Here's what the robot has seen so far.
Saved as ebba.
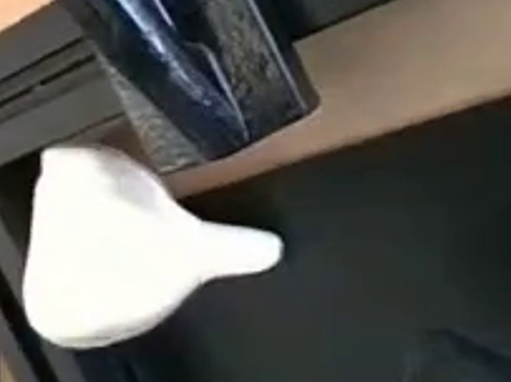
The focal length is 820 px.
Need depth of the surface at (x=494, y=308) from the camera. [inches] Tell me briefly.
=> 5.3 in or so.
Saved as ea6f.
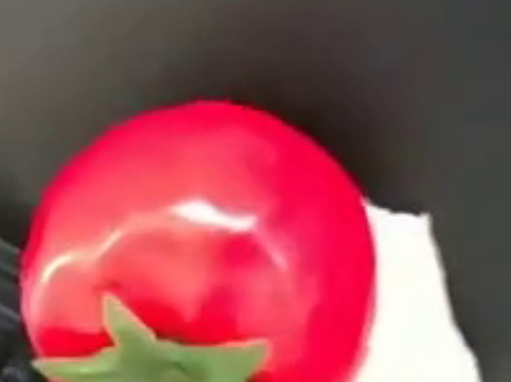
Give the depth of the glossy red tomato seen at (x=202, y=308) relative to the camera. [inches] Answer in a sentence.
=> I'd say 5.2 in.
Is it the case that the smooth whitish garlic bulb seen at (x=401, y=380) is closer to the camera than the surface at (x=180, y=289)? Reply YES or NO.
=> NO
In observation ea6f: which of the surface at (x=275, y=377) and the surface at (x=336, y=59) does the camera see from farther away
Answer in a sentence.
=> The surface at (x=336, y=59) is farther.
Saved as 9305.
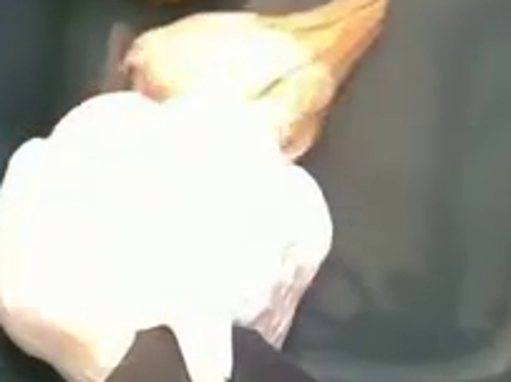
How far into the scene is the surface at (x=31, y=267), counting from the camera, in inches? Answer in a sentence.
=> It's roughly 4.9 in from the lens.
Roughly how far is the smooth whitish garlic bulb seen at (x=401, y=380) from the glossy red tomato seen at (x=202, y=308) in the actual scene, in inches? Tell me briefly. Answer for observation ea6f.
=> Around 2.0 in.
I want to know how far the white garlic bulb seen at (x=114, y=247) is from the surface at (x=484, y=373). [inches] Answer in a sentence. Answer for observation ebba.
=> The distance is about 2.5 in.
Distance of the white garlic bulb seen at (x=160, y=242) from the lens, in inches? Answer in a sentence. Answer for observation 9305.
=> The white garlic bulb seen at (x=160, y=242) sits about 4.7 in away.
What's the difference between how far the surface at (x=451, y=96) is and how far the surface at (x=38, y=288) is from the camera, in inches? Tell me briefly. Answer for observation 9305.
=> Estimated 3.1 in.
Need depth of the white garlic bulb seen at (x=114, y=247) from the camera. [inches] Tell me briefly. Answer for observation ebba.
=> About 5.2 in from the camera.
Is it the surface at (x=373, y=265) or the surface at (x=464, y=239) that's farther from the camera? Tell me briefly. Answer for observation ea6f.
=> The surface at (x=464, y=239), by depth.
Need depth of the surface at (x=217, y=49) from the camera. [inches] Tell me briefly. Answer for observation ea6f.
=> Looks like 7.0 in.
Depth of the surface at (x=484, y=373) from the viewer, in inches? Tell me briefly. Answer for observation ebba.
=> Depth: 3.6 in.
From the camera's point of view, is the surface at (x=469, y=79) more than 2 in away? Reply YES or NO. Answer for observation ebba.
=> YES
